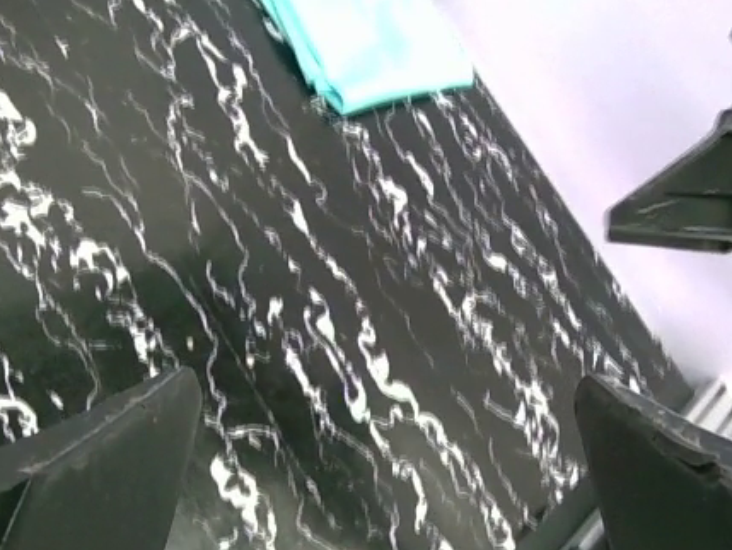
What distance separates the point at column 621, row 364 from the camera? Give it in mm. Maybe 769 millimeters.
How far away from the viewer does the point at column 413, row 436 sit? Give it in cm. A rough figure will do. Its depth is about 58 centimeters.
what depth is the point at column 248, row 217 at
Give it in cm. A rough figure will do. Roughly 60 centimeters from the viewpoint.
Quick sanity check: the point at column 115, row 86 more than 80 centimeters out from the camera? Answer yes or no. no
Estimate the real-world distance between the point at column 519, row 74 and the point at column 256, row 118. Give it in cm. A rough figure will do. It comes to 43 centimeters.
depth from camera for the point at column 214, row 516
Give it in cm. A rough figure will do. It's about 46 centimeters away.
